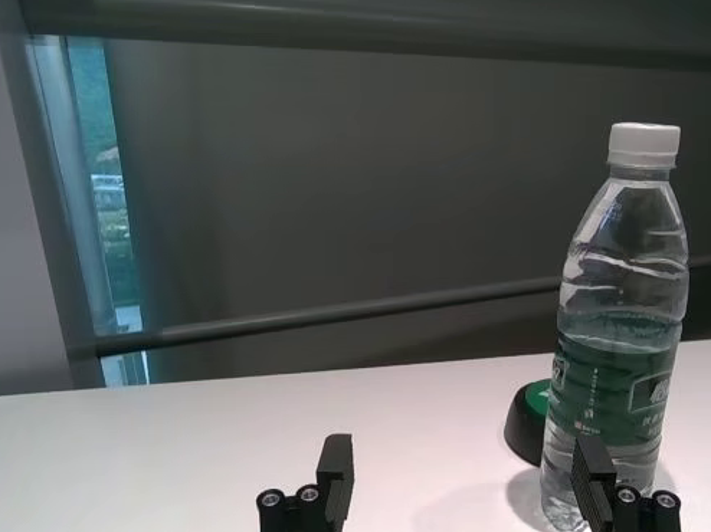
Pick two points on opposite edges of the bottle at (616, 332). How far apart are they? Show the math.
Real size ≈ 5.9 cm
Opposite edges: (558, 326), (678, 339)
Size in pixels = √((678 − 558)² + (339 − 326)²) = 121 px
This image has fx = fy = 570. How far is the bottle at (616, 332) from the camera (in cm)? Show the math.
Depth = focal length × real size / size in pixels = 570 × 5.9 / 121 = 27.8 cm
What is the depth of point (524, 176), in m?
1.004
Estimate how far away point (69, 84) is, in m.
0.729
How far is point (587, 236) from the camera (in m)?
0.269
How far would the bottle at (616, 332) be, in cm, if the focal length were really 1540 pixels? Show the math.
Depth = focal length × real size / size in pixels = 1540 × 5.9 / 121 = 75.1 cm
